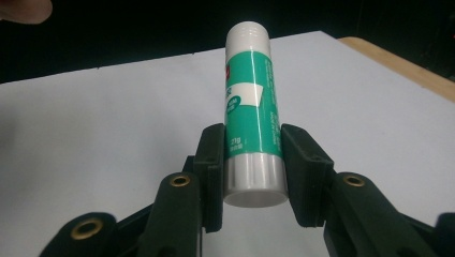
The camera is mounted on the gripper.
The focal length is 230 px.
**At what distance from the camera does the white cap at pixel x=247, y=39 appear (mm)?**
Roughly 105 mm

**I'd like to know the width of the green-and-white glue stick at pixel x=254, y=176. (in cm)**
Roughly 2 cm

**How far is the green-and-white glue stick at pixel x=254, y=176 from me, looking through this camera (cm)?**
Roughly 7 cm

